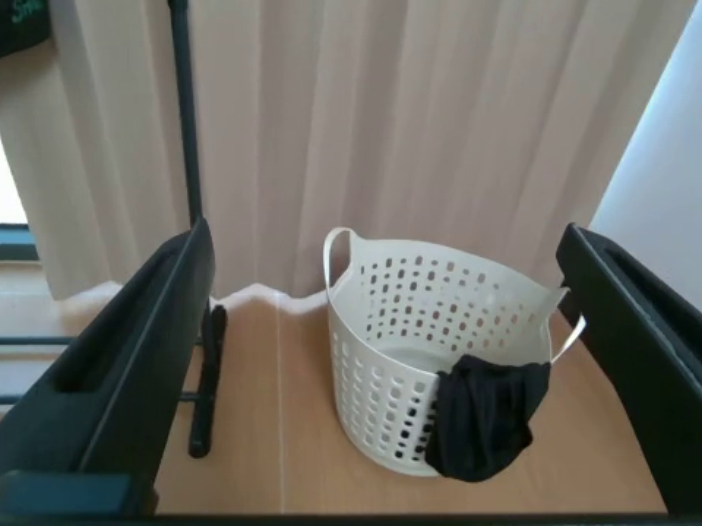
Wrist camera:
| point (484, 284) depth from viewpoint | 1010 mm. |
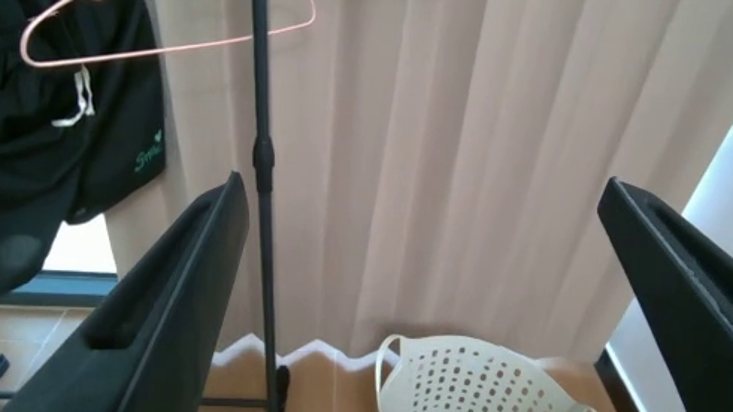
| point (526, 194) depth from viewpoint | 1137 mm. |
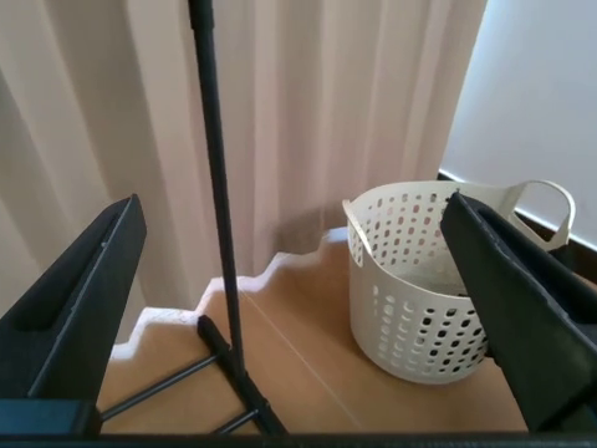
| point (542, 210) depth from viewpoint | 1263 mm. |
